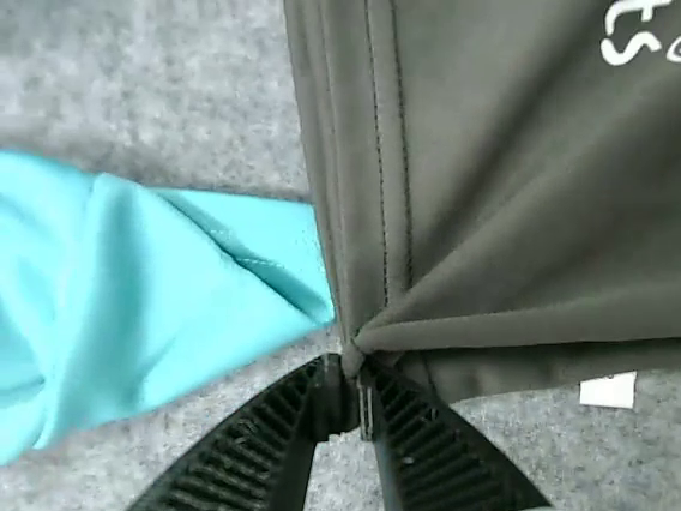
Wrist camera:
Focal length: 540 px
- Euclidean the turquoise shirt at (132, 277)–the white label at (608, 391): 12.6 centimetres
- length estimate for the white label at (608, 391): 1.4 centimetres
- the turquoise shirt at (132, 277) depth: 13.5 centimetres
